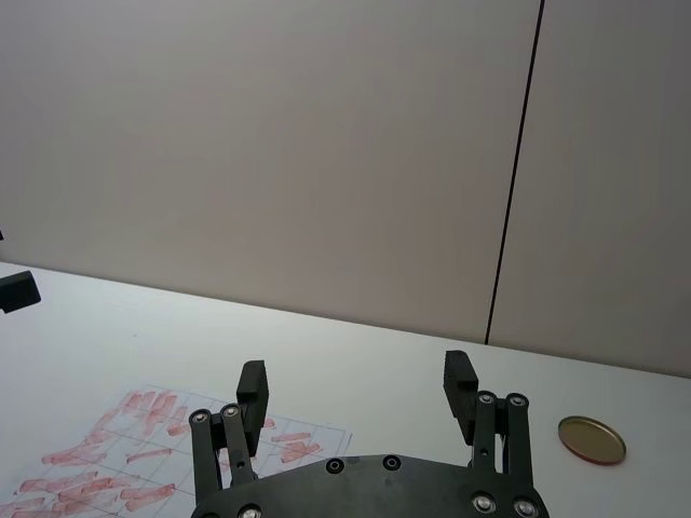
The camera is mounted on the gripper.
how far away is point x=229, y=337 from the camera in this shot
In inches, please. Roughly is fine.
25 inches
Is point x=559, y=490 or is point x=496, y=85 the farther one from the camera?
Point x=496, y=85
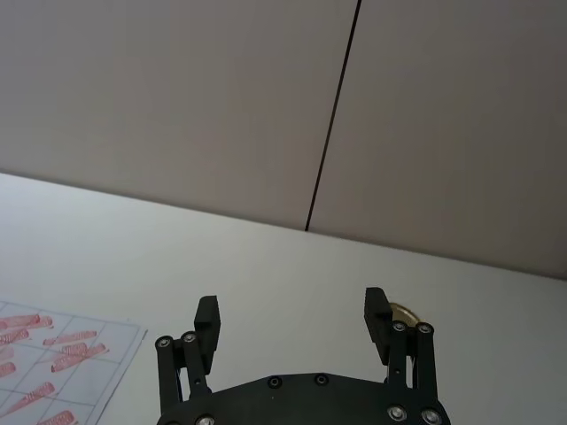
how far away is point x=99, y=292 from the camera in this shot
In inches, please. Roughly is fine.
14 inches
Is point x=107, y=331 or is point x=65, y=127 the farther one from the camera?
Point x=65, y=127
